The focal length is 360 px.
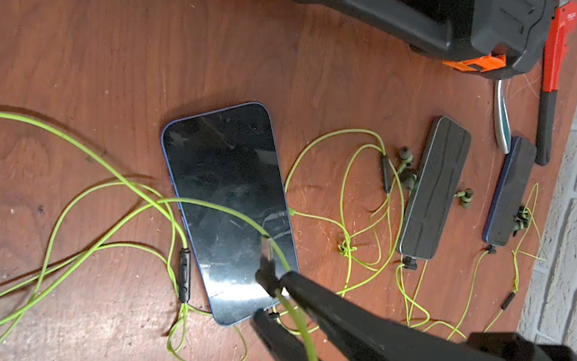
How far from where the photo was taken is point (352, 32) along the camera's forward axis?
0.985ft

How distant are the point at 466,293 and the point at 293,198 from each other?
13.66 inches

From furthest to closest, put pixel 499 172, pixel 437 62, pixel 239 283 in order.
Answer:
1. pixel 499 172
2. pixel 437 62
3. pixel 239 283

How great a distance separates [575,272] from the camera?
0.643 m

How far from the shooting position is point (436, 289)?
44.8cm

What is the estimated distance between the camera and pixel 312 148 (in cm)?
30.1

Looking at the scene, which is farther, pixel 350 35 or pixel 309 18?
pixel 350 35

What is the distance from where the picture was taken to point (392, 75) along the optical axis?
0.335m

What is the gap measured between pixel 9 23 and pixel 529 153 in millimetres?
587

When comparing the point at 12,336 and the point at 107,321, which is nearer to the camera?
the point at 12,336

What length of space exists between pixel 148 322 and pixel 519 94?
0.510 metres

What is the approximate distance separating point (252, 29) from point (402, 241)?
0.820 feet

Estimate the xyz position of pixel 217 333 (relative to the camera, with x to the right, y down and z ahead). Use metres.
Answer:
(-0.053, 0.109, 0.285)

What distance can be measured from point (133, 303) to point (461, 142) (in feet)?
1.165

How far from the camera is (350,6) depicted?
0.235 meters

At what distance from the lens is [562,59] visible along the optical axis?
0.527m

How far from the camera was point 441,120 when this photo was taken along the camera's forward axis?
37.6cm

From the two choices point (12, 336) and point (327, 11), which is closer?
point (12, 336)

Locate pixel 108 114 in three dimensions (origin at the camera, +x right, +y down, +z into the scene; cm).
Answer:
(-10.1, -3.5, 21.8)

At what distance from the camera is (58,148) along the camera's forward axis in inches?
8.18

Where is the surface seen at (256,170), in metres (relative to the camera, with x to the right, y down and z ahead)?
(-0.021, -0.006, 0.258)

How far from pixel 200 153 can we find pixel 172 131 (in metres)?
0.021

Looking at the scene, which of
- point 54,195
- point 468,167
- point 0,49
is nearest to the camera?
point 0,49
